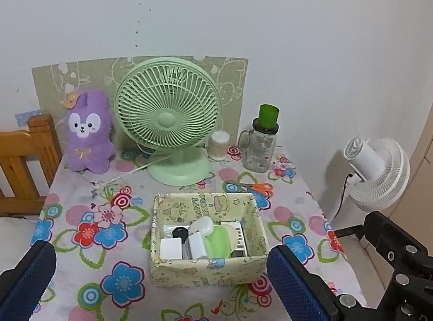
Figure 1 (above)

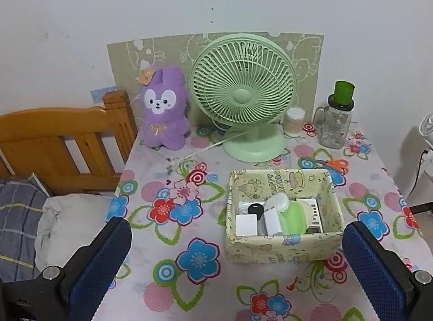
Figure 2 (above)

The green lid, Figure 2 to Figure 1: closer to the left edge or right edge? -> Left edge.
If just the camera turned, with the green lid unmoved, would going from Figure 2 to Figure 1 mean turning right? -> Yes.
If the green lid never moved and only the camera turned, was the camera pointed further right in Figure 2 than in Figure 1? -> No.
